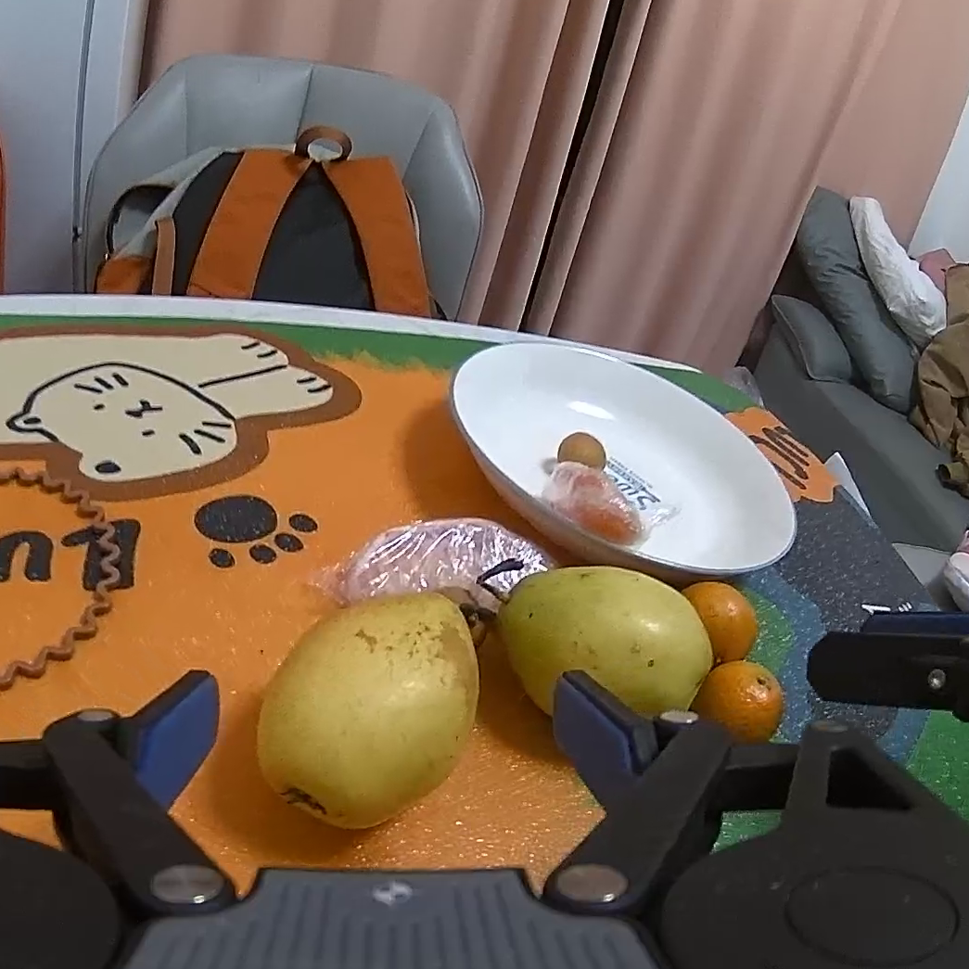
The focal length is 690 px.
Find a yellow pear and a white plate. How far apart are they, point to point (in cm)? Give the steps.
Yellow pear: pixel (368, 705), depth ≈ 17.9 cm
White plate: pixel (517, 395), depth ≈ 40.4 cm
Offset across the image ≈ 14.8 cm
Depth offset = 40.4 − 17.9 = 22.5 cm
Straight-line distance = √(offset across the image² + depth offset²) = √(14.8² + 22.5²) = 26.9 cm
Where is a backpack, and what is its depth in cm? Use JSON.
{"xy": [312, 223], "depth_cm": 69.2}
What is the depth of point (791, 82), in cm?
135.9
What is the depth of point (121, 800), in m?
0.075
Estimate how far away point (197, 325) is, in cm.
44.3
